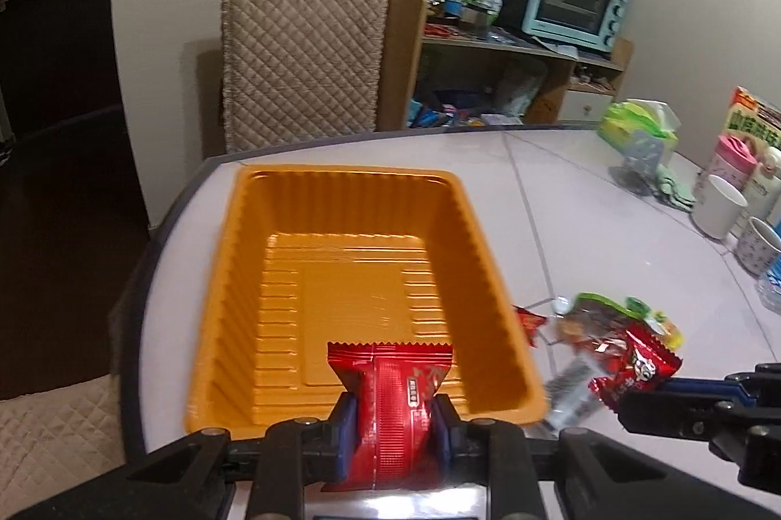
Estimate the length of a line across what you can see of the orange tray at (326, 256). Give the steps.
Physical size ≈ 21.5 cm
Edge pixels: (205, 304), (504, 288)
Size in the image = √((504 − 205)² + (304 − 288)²) = 299 px
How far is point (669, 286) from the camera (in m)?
0.46
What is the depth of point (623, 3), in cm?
106.8
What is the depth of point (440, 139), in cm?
61.5
